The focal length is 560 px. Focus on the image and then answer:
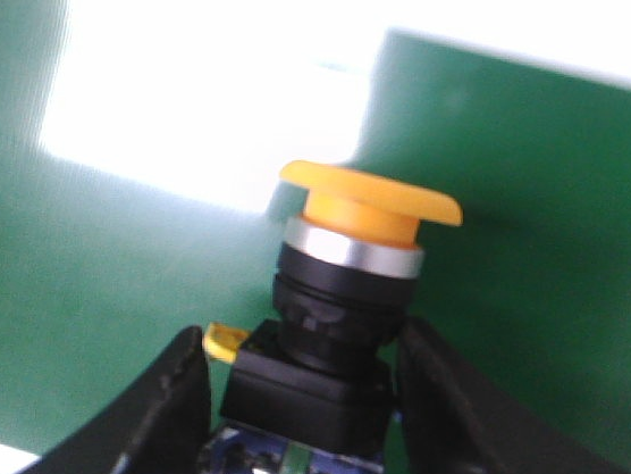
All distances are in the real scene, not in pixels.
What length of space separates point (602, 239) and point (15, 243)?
17.4cm

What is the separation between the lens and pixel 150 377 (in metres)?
0.094

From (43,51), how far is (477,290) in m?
0.147

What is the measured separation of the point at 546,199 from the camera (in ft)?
0.534

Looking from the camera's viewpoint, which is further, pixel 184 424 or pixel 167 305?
pixel 167 305

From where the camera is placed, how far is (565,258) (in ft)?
0.539

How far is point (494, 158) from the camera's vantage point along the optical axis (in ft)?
0.533

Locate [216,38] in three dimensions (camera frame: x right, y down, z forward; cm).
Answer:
(-2.9, -5.9, 16.2)

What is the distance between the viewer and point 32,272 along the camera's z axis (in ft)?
0.562

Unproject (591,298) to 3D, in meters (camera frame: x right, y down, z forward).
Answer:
(0.079, 0.017, 0.165)

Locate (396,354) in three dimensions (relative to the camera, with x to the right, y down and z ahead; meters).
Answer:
(0.014, 0.020, 0.099)

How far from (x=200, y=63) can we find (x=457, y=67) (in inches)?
2.95

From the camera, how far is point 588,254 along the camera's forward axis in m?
0.164

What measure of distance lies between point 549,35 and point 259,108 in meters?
0.085

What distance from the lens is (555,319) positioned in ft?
0.544

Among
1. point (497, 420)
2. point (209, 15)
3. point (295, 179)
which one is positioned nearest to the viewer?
point (497, 420)

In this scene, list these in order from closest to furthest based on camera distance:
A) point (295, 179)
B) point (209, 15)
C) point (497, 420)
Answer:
point (497, 420) → point (295, 179) → point (209, 15)

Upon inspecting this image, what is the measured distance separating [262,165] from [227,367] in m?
0.083

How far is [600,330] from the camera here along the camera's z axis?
165 mm

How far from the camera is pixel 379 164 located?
16.4cm

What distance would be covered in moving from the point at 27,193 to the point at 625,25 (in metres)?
0.180

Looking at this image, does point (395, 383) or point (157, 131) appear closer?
point (395, 383)

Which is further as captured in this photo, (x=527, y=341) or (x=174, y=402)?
(x=527, y=341)
